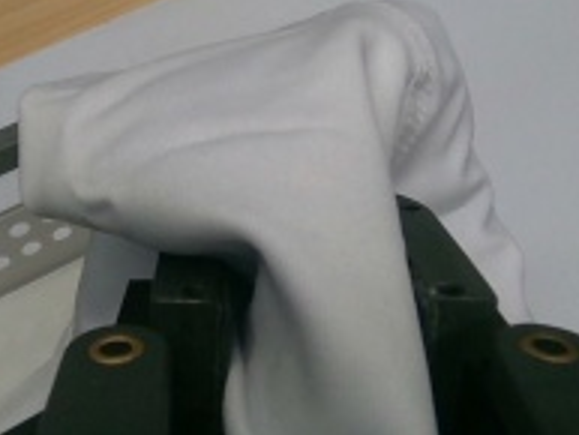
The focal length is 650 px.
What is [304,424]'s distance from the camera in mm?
78

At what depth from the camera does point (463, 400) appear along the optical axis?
8.1cm

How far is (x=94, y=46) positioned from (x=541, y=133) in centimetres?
25.4

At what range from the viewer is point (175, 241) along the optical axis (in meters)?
0.083

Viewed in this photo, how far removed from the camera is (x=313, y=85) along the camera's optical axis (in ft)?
0.282

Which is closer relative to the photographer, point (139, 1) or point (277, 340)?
point (277, 340)

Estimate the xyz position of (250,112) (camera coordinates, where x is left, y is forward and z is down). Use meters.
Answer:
(0.005, 0.084, -0.014)

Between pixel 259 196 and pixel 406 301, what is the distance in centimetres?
2.2

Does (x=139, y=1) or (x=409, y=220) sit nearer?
(x=409, y=220)

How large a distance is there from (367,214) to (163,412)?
0.113 feet

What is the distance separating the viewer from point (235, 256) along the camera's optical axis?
85mm

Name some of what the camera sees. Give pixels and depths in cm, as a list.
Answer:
- cloth (298, 163): 8.2 cm

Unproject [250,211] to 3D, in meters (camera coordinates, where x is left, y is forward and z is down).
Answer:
(0.005, 0.080, -0.001)

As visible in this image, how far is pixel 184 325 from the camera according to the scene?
0.261 feet

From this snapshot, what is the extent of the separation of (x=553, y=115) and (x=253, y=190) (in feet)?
1.045

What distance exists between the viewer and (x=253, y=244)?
80 millimetres

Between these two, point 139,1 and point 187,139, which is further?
point 139,1

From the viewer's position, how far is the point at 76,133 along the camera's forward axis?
0.278 ft
